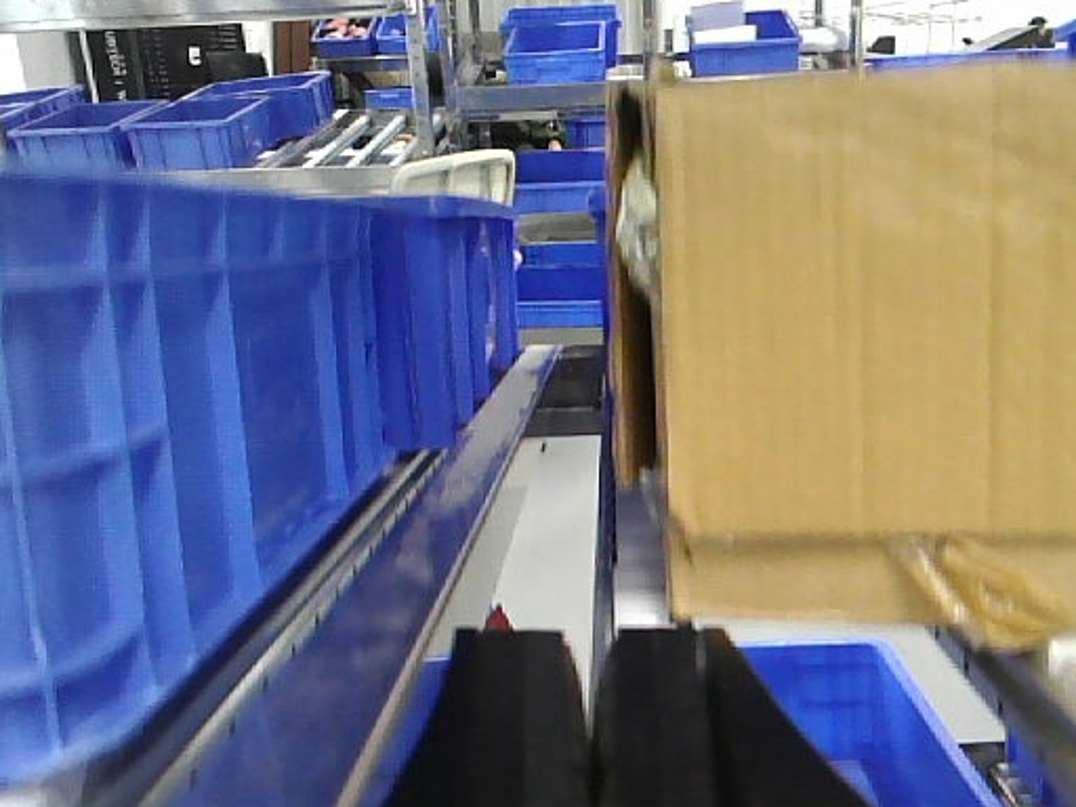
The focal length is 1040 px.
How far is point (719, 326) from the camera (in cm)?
34.6
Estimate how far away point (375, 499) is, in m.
0.610
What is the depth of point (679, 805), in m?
0.086
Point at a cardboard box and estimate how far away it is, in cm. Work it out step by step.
Pixel: (955, 307)
Edges: (936, 70), (936, 616)
Size in the image = 616 - 70 = 546 px
Physical size ≈ 18.0 cm
Distance = focal length * physical size / size in the image = 1040 * 18.0 / 546 = 34.3 cm
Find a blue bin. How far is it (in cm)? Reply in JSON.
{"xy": [852, 698], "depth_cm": 119.4}
